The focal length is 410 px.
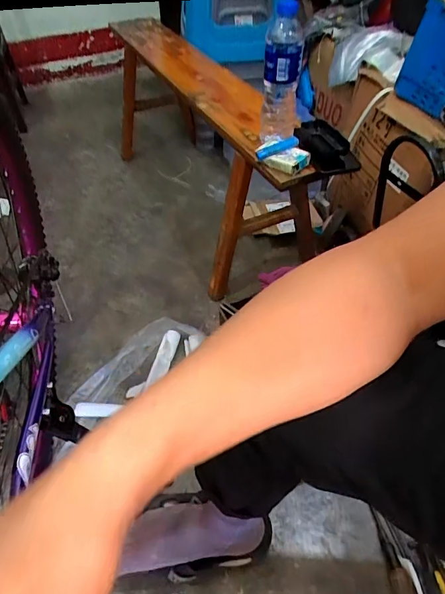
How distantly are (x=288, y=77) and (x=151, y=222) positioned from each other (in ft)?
2.162

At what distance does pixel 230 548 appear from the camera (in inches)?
24.44

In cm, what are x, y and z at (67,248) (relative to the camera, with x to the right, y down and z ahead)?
(-45.9, -14.4, 121.1)

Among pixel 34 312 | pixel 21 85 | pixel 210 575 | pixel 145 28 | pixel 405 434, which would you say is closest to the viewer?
pixel 405 434

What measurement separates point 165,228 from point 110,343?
42.5cm

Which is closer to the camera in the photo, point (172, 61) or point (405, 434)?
point (405, 434)

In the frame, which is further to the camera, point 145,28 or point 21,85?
point 21,85

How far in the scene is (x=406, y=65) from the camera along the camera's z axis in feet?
2.778

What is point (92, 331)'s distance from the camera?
98.2 cm

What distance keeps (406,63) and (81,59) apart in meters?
1.428

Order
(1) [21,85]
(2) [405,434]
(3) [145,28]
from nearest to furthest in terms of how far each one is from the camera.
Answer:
(2) [405,434]
(3) [145,28]
(1) [21,85]

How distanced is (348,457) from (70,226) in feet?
3.694

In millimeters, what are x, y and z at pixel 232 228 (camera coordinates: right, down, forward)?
(24, -163, 973)

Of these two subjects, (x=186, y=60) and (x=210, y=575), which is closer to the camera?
(x=210, y=575)

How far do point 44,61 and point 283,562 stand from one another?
196.0 centimetres

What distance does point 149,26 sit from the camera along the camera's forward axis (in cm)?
116.0

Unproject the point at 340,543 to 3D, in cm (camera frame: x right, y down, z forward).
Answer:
(20.1, 42.0, 69.9)

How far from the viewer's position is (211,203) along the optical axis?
1338mm

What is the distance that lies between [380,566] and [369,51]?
1.148 metres

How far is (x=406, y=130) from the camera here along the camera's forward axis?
0.891 metres

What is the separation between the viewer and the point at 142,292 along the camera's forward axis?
1078 millimetres

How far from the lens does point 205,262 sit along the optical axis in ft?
3.792

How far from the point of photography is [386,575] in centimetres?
64.6
